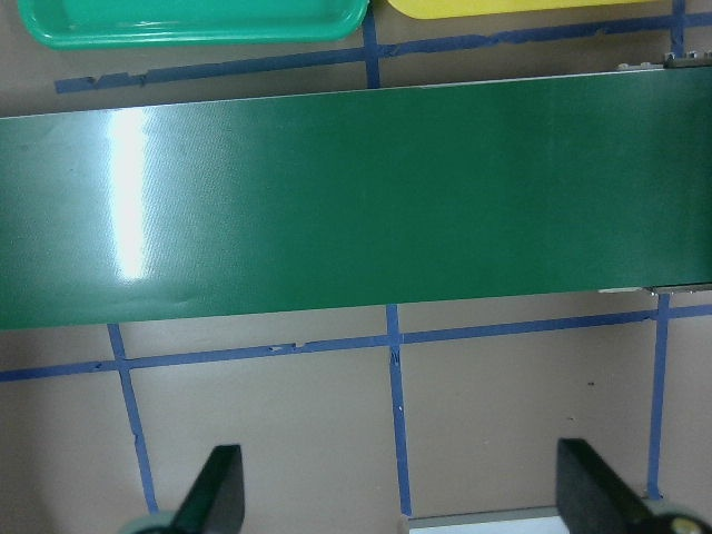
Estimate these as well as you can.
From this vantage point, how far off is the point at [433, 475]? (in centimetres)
roughly 49.6 centimetres
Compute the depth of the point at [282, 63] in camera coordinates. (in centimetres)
roughly 40.1 centimetres
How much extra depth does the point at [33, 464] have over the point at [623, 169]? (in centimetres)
roughly 13.9 centimetres
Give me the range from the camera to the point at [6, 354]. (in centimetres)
roughly 46.2 centimetres
